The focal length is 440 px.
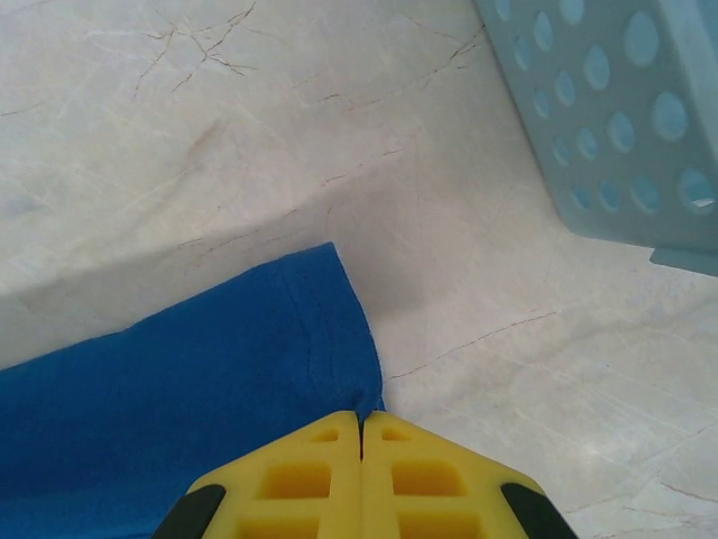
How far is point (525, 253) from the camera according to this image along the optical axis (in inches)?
6.05

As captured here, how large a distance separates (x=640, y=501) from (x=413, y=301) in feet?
0.381

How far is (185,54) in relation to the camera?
0.477 feet

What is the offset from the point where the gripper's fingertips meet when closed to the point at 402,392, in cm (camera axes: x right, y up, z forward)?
(1.6, -0.9, 6.6)

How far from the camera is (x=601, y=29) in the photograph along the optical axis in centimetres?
8.6

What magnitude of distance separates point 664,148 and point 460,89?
78 millimetres

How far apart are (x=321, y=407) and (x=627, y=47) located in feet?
0.426

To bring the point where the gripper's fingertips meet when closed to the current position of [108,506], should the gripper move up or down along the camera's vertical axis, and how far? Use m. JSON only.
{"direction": "down", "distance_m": 0.051}

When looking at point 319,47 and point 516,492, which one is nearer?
point 516,492

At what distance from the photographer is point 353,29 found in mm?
145

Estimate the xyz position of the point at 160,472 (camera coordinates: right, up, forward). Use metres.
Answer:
(-0.070, -0.073, 0.159)

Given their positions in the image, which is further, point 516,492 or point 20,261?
point 20,261

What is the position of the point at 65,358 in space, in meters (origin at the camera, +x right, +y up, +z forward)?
(-0.102, -0.031, 0.155)

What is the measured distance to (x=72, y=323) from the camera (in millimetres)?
156

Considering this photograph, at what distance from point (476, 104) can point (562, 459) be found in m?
0.132

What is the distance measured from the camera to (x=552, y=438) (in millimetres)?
162

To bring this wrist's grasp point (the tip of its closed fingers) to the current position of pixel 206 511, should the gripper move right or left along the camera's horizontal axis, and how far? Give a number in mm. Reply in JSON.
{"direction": "left", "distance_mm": 21}

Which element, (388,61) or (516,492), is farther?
(388,61)

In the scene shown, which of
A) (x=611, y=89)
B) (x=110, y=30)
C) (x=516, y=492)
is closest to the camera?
(x=516, y=492)

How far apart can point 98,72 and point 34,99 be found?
0.078 ft

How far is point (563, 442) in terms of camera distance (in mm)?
162

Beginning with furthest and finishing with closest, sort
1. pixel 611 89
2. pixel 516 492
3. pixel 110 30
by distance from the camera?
pixel 110 30
pixel 611 89
pixel 516 492

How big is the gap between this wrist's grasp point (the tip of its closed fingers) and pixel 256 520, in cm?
3.8

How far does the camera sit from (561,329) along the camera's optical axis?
0.157 meters

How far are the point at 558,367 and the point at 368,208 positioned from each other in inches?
3.51

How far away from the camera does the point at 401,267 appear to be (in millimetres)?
154

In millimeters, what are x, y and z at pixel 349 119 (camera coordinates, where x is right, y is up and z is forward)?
(-1, 51, 148)
